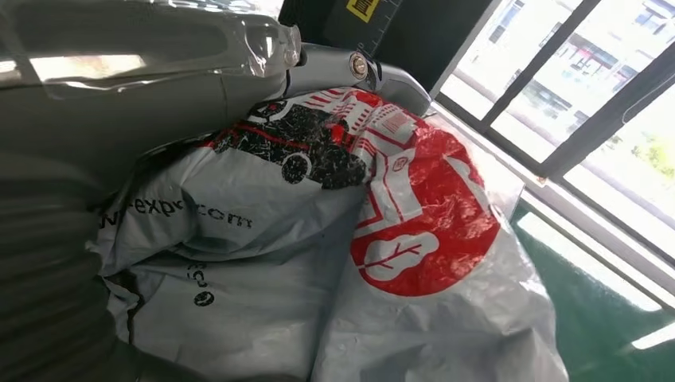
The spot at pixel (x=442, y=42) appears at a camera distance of 241 mm.
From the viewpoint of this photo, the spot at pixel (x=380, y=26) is 259 mm away.
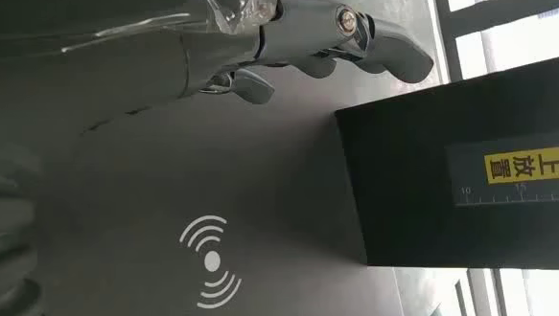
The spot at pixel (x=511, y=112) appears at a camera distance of 281 mm.
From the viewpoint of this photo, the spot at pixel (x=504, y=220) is 296 mm away.
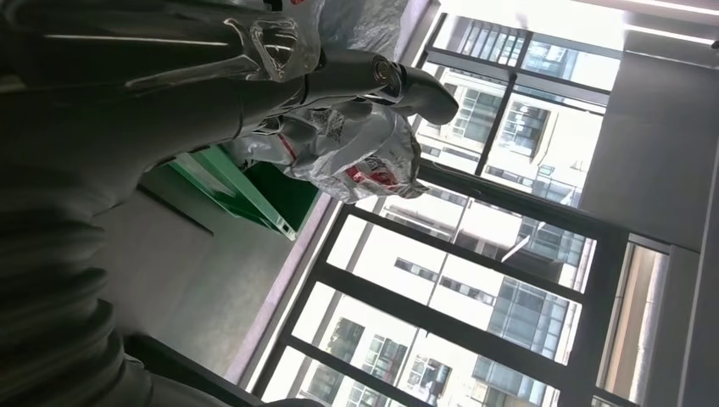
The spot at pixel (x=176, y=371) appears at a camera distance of 404 mm.
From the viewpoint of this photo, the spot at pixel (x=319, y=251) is 3116 mm away.
